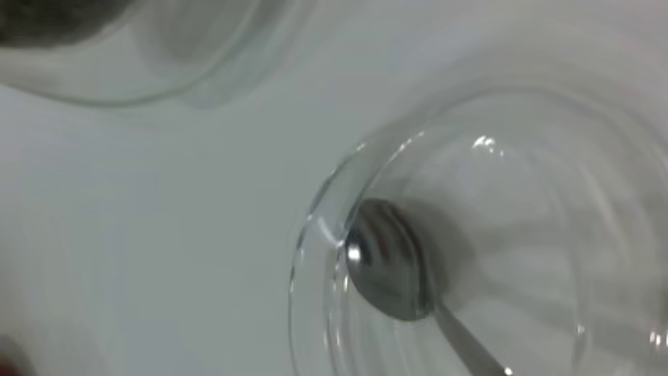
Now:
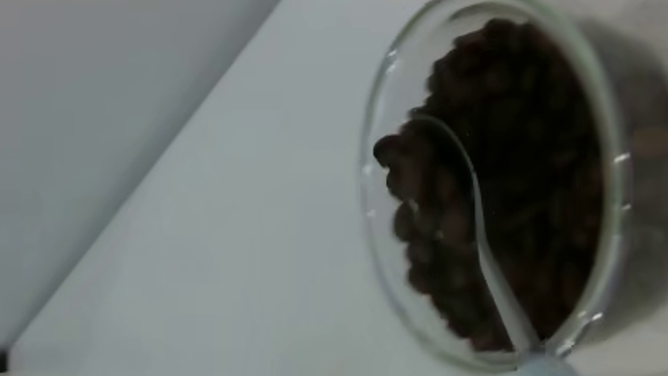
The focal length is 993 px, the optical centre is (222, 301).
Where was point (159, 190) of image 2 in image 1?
out of view
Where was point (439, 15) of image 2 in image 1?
out of view
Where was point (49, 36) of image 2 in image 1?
out of view
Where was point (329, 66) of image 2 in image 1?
out of view
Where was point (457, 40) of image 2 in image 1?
out of view
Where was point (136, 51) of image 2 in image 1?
out of view
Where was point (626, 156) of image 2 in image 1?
out of view
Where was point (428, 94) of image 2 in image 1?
out of view
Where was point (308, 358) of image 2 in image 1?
out of view
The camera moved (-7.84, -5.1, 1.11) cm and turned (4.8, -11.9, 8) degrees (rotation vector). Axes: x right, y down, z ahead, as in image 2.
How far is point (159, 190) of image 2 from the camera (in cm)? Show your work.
Match in image 1: out of view, so can't triangulate
Depth ≈ 59.9 cm
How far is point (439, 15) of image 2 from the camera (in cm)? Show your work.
Match in image 1: out of view, so can't triangulate
Depth ≈ 23.3 cm
